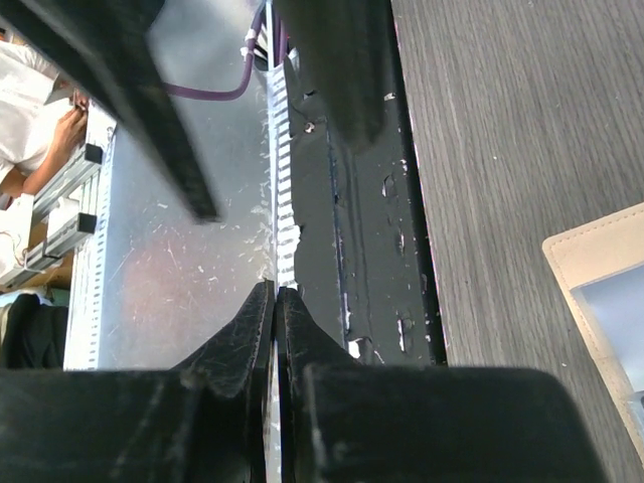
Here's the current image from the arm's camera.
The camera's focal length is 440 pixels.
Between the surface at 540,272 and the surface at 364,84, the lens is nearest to the surface at 364,84.
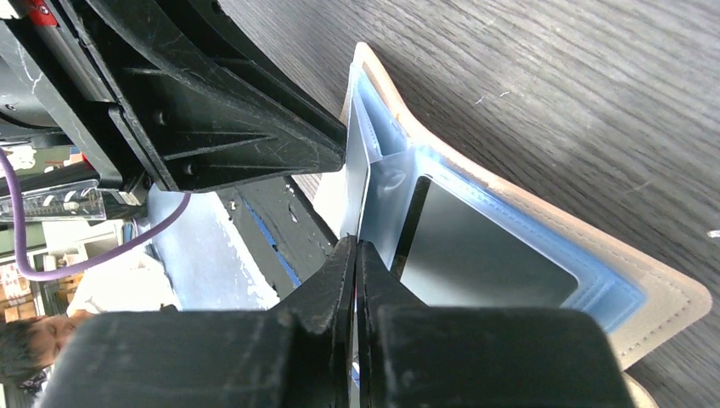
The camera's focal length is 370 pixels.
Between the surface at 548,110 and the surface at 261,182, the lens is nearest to the surface at 548,110.
